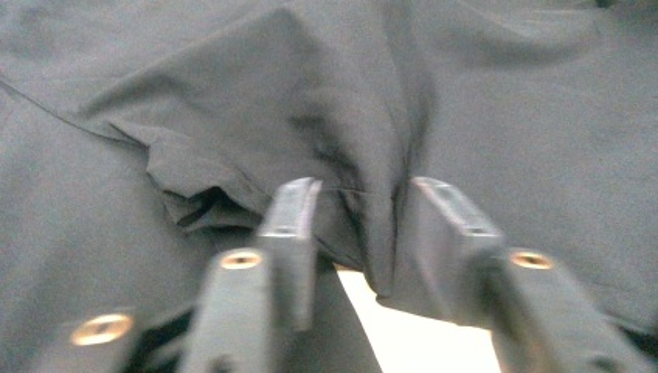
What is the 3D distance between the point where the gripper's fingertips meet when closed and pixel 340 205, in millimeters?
8

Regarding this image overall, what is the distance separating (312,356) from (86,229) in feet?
0.241

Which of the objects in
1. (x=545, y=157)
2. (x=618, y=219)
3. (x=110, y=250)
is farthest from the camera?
(x=545, y=157)

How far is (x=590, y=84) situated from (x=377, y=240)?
160 millimetres

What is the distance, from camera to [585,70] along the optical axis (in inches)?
7.12

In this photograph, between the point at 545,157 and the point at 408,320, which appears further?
the point at 545,157

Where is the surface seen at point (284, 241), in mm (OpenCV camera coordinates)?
(-10, 12, 74)

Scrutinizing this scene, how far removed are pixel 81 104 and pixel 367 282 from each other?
0.451 feet

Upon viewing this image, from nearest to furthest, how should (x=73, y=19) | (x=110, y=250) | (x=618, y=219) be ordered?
1. (x=110, y=250)
2. (x=618, y=219)
3. (x=73, y=19)

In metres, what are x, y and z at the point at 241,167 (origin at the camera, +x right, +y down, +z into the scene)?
(-0.033, -0.007, 0.125)

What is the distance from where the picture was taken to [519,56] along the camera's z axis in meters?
0.179

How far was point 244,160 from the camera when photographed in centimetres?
12.7

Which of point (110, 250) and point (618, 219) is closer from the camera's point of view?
point (110, 250)

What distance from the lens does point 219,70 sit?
0.526 feet

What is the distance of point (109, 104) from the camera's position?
0.139 meters

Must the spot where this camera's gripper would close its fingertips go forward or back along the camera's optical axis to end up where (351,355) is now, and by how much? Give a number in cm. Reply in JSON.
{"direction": "back", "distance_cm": 2.3}

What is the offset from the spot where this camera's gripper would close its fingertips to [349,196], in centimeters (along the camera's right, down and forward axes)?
(-0.2, -0.4, 0.5)

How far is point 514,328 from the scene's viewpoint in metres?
0.062

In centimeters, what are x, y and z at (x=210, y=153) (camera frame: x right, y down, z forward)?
(-4.5, -1.3, 12.6)

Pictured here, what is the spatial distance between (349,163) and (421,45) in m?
0.097

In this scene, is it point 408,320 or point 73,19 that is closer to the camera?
point 408,320

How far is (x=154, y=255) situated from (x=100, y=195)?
2.9cm

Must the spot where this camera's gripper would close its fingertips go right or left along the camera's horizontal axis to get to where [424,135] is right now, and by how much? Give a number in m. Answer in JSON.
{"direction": "right", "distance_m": 0.034}

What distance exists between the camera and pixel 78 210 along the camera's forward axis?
0.099 meters

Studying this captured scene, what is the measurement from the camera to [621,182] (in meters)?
0.141

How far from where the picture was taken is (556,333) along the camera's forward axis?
0.172ft

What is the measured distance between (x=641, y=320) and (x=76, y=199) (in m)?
0.172
